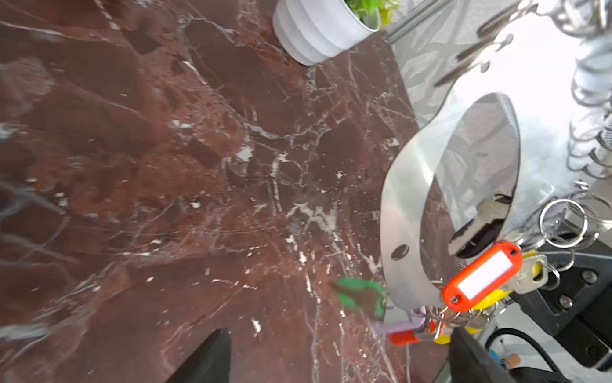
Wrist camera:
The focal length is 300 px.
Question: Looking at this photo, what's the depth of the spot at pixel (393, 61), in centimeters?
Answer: 76.1 cm

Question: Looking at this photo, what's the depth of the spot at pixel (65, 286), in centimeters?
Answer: 20.2 cm

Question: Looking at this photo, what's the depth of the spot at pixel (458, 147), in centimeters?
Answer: 73.1 cm

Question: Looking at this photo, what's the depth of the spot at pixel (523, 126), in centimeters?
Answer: 11.3 cm

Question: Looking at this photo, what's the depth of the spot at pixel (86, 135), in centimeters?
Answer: 23.3 cm

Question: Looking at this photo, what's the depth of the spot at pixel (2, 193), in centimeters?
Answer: 19.6 cm

